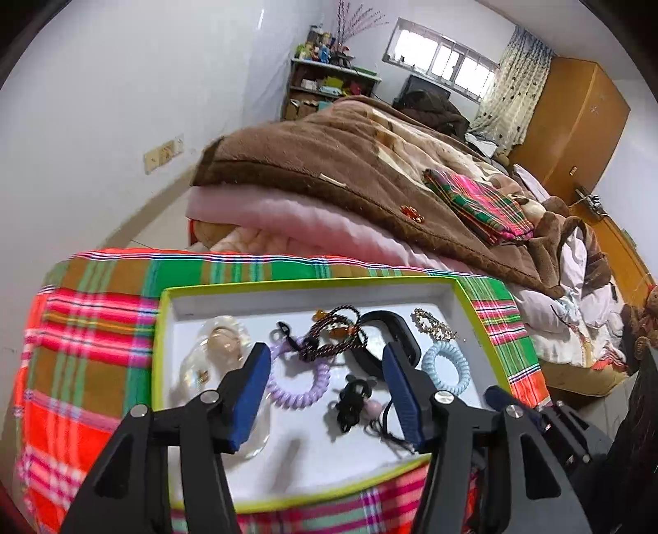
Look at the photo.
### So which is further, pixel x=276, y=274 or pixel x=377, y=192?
pixel x=377, y=192

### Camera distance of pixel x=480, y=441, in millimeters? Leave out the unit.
60

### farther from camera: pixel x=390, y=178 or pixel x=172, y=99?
pixel x=172, y=99

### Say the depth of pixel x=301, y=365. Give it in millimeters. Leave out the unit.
184

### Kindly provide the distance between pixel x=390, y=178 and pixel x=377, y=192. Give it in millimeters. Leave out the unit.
110

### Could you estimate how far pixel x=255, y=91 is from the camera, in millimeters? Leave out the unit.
1243

